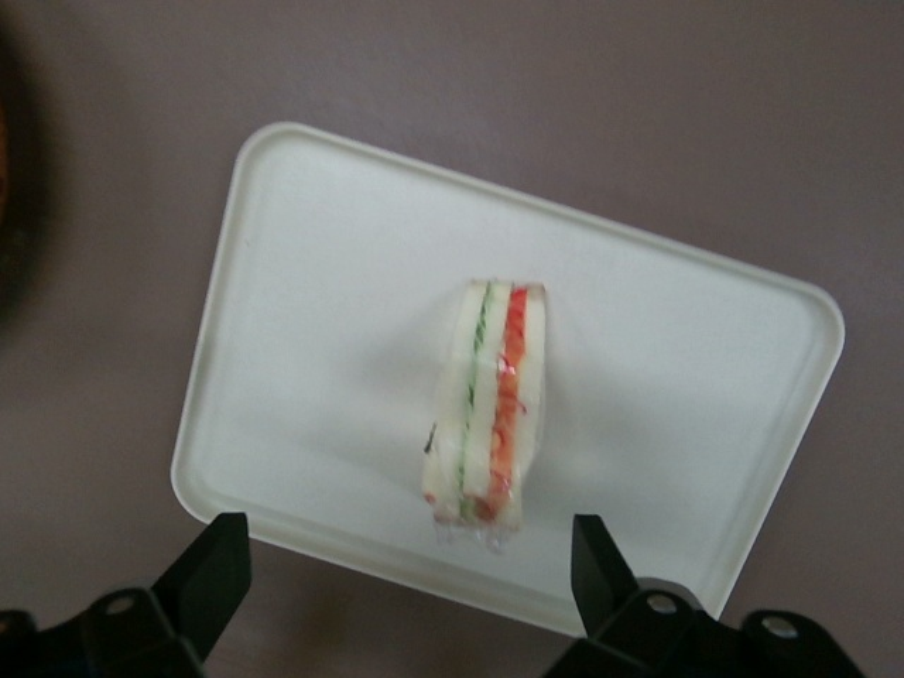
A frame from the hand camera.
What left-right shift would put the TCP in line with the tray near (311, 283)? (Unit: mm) Left by 78 millimeters.
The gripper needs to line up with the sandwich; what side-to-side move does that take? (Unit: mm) Right by 31 millimeters.
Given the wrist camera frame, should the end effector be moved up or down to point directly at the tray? Up.
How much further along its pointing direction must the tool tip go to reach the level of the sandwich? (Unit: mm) ~144 millimeters.
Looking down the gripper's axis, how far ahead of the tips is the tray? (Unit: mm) ~195 millimeters.
